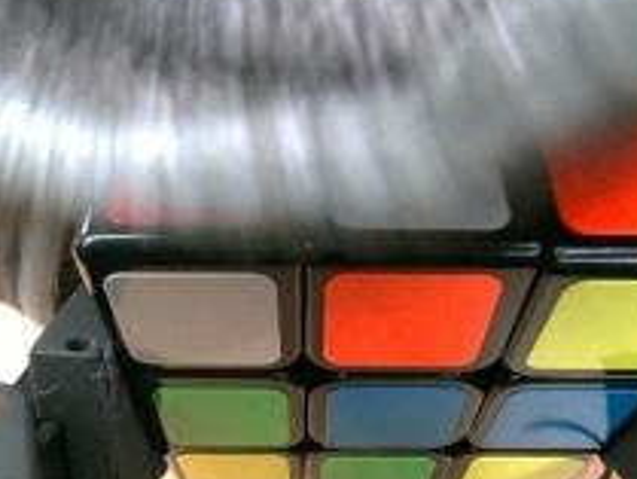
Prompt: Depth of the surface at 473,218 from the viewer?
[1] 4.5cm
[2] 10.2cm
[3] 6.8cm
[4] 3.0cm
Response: [3] 6.8cm

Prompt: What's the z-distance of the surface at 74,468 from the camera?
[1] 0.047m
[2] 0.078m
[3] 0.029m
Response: [2] 0.078m

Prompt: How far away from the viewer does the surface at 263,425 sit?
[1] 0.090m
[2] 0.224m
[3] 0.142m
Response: [1] 0.090m

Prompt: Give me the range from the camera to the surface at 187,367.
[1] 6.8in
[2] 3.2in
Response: [2] 3.2in

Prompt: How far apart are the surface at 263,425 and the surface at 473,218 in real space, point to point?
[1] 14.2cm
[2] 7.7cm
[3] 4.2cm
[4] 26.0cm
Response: [3] 4.2cm

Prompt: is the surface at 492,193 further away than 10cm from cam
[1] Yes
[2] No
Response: [2] No

